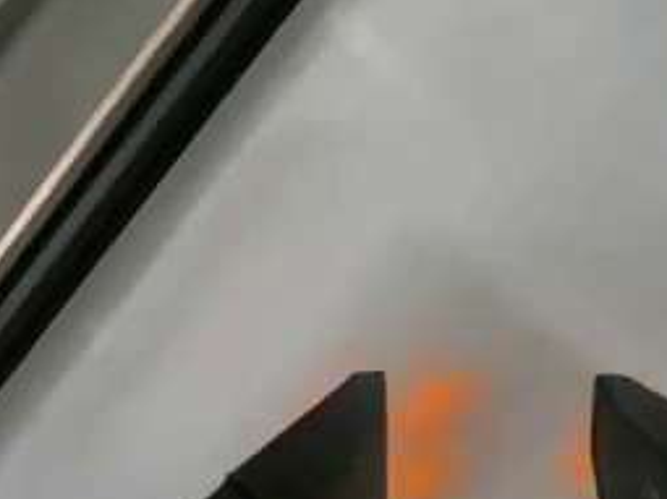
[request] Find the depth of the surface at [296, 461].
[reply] 3.1 inches
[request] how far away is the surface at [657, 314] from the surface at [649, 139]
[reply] 1.9 inches
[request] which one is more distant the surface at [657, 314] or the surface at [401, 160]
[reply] The surface at [401, 160]
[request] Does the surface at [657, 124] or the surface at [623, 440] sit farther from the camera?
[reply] The surface at [657, 124]
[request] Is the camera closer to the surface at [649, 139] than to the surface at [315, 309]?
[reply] Yes
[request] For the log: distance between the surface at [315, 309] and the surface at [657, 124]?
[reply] 4.4 inches
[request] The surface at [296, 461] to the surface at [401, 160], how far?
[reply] 7.1 inches
